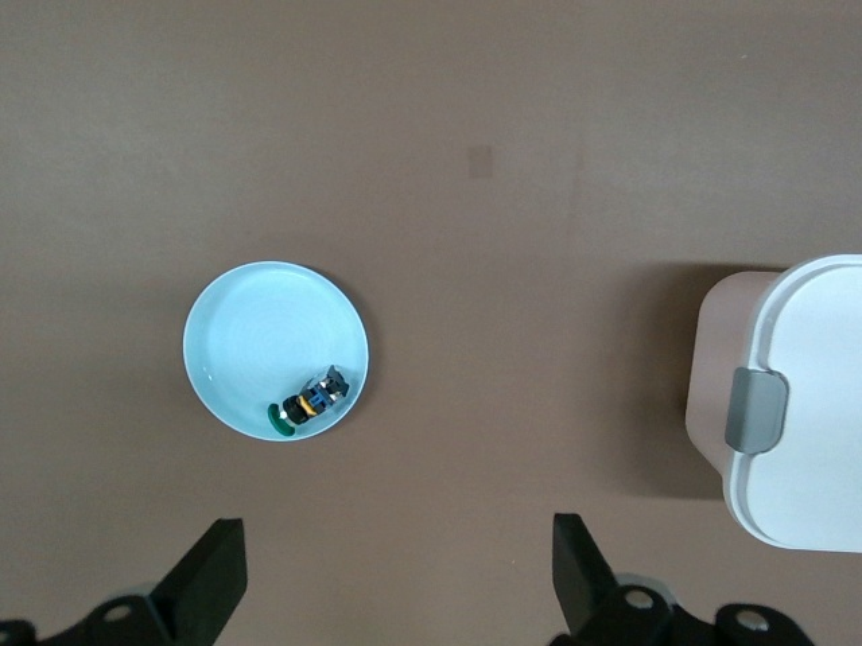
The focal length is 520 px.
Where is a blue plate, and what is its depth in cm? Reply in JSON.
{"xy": [249, 330], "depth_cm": 53.2}
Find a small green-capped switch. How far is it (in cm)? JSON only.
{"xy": [311, 401], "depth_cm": 50.8}
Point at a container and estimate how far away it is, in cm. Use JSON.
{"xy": [808, 405], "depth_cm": 38.8}
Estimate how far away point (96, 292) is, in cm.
52.6
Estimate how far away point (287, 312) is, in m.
0.528
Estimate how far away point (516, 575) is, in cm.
58.8
